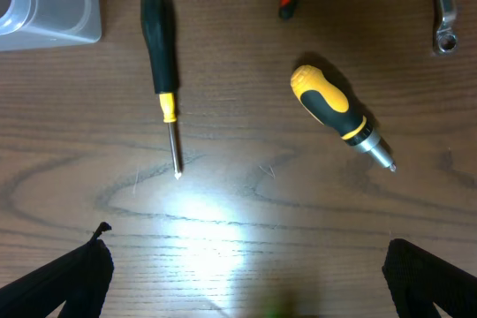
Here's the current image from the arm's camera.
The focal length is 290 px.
If one arm comes in from the left edge of the photo and another from the right, which arm is nearer to the container at (10, 25), right or left? Format: JSON
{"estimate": "left"}
If the container at (10, 25) were pushed directly toward the centre of the photo, which way would it move in the image, right or left? Format: JSON
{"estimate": "right"}
